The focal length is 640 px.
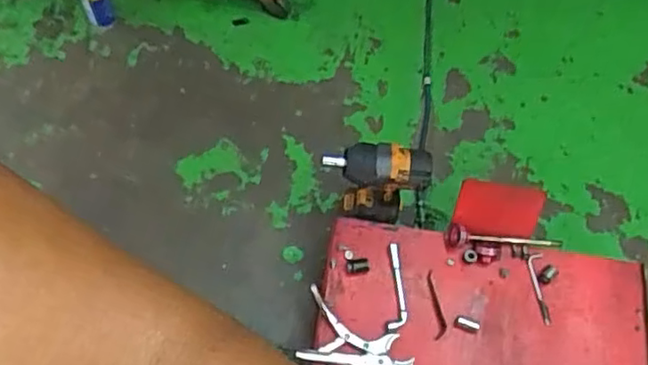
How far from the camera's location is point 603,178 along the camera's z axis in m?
1.425

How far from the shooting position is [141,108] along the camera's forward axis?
4.867 ft

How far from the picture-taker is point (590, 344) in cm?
113.3

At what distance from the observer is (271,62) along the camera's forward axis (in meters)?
1.543

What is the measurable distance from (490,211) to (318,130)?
48.7 cm

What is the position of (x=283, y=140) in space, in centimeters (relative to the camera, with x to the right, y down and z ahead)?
(-9.1, -9.5, 144.1)

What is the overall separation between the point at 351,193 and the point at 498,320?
376 millimetres

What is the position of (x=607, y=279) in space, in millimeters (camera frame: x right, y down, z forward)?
(522, 178, 1181)

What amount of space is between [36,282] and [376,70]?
1.446m

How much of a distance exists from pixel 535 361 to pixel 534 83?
691 mm

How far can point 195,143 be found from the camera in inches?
56.61

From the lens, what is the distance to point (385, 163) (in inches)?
45.15

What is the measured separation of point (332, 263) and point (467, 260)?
250 millimetres

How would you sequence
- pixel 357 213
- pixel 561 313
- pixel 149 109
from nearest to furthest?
pixel 561 313
pixel 357 213
pixel 149 109

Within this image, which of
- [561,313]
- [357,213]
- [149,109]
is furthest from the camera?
[149,109]

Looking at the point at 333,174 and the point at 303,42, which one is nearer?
the point at 333,174

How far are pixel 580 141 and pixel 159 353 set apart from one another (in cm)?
139.9

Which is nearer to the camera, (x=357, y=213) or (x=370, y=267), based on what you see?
(x=370, y=267)

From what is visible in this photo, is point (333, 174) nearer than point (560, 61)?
Yes

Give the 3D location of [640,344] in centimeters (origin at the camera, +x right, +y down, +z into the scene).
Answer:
(56.9, 29.1, 115.4)

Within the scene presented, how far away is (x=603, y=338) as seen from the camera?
1.134 meters

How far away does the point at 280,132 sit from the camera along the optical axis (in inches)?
57.51

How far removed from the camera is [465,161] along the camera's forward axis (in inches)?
56.83
